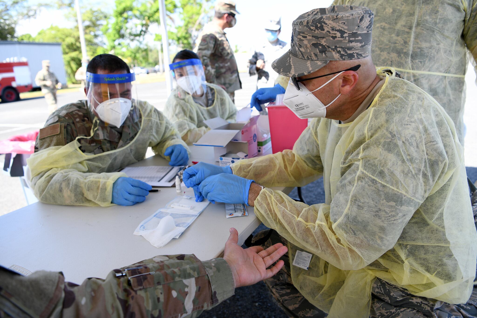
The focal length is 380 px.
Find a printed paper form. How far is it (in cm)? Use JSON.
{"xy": [153, 174], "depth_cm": 137.4}
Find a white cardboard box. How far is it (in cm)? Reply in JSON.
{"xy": [230, 137], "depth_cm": 133.8}
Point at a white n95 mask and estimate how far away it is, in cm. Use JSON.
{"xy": [305, 100], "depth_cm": 100.4}
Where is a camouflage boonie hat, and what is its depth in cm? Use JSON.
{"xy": [326, 39], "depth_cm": 89.8}
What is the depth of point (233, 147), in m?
1.449
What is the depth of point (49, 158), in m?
1.202
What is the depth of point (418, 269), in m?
0.906
